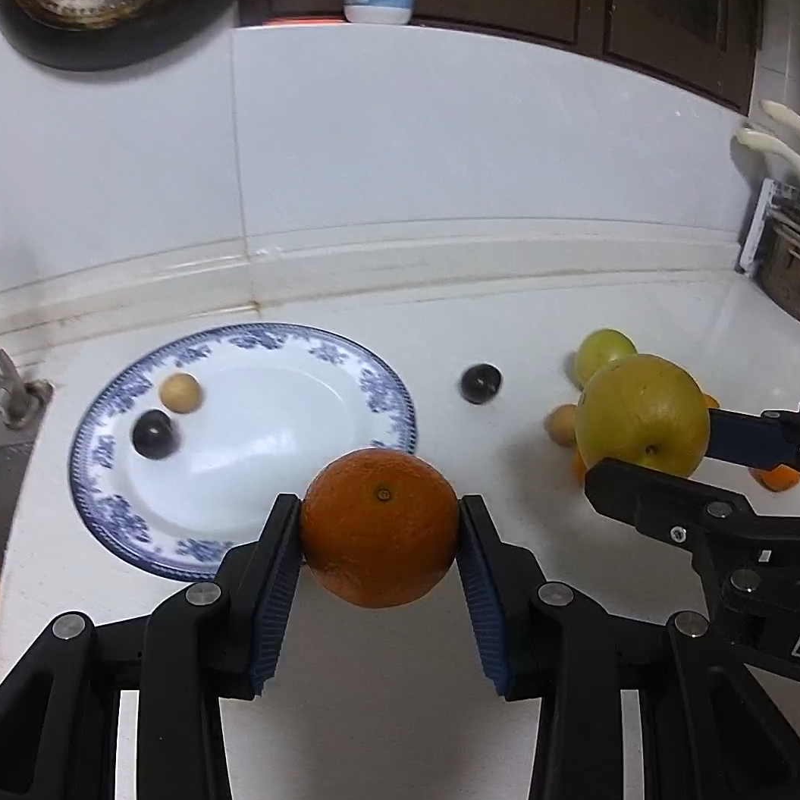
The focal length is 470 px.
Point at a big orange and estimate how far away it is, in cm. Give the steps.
Location: (377, 515)
Edges: (300, 528), (457, 528)
Apparent size = 457 - 300 = 157 px
Real size: about 3.6 cm
Distance = focal length * real size / apparent size = 470 * 3.6 / 157 = 10.8 cm
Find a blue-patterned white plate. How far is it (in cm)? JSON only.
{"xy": [293, 398], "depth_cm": 31.1}
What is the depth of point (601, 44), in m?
0.397
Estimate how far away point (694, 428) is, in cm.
12.5
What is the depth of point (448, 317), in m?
0.408
